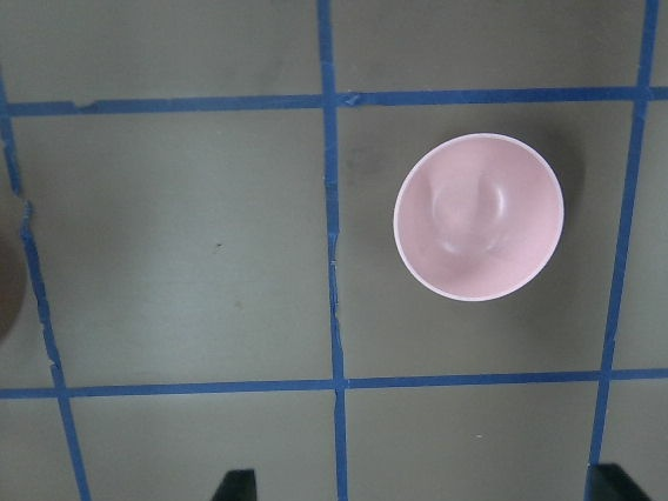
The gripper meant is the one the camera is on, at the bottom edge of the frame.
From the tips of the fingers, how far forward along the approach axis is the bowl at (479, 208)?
28.2 centimetres
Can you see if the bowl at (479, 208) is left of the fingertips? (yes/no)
no
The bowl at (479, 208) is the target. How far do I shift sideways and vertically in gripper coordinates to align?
right: 6.5 centimetres and up: 8.8 centimetres
